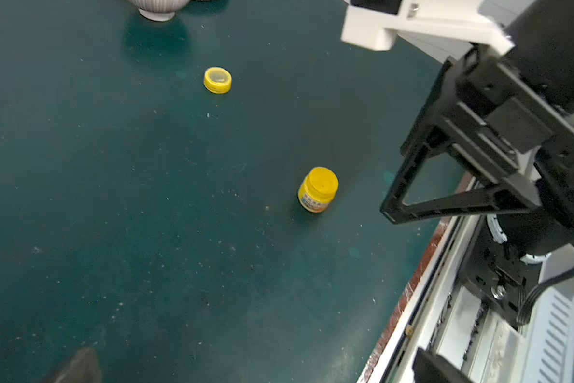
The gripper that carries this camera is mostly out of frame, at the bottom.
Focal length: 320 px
pre-approach fingertip alignment for the yellow lid at (216, 74)	0.052 metres left, then 0.024 metres up
the yellow lid at (216, 74) along-axis offset from the jaw tips	0.351 metres
hand lateral shift for the small yellow paint jar at (318, 187)	0.058 metres right
the small yellow paint jar at (318, 187) ahead of fingertips along the gripper's axis	0.214 metres
